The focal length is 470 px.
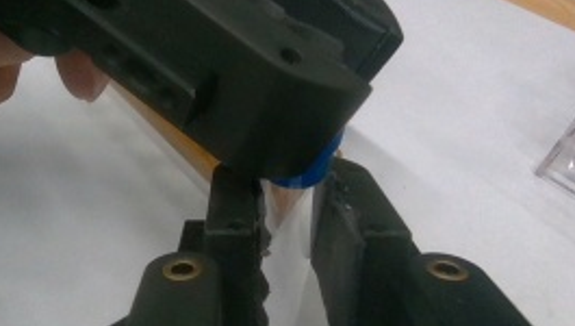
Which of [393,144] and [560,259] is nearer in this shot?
[560,259]

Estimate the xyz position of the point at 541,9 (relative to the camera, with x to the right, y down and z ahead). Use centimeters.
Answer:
(23.8, -14.4, 47.2)

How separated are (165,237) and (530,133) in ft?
0.797

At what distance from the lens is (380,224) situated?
79mm

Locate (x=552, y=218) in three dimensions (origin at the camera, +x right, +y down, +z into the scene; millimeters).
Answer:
(147, 31, 279)

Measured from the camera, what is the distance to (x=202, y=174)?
274 millimetres

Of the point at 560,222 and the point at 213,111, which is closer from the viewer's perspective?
the point at 213,111

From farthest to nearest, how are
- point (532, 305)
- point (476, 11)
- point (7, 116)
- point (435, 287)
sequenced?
point (476, 11) → point (7, 116) → point (532, 305) → point (435, 287)

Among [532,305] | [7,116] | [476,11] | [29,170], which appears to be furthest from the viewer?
[476,11]

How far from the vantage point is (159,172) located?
275mm

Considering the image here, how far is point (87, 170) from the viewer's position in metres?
0.271

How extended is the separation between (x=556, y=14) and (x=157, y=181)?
40.9 cm

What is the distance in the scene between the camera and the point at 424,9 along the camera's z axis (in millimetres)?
419

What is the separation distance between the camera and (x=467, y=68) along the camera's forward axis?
368 millimetres

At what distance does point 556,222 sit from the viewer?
27.7 centimetres

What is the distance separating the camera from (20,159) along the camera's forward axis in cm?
27.2

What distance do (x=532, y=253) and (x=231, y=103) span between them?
0.783 ft

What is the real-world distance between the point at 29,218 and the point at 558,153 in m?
0.299

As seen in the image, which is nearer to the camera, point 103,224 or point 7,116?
point 103,224

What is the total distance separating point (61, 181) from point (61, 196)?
0.45 inches

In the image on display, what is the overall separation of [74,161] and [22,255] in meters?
0.066

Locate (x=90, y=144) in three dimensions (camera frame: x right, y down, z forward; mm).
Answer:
(-124, -12, 284)

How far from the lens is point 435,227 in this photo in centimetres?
26.7
